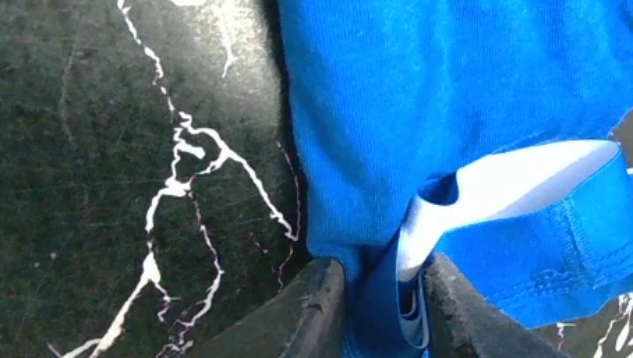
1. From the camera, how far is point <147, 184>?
12.0 cm.
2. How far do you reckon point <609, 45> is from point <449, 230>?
6.0 cm.
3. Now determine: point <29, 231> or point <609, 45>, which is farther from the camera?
Point <609, 45>.
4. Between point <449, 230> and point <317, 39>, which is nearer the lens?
Point <317, 39>.
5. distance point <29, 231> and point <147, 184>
2.2 cm.
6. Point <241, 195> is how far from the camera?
13.1 cm.
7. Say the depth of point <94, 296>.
12.6 cm.
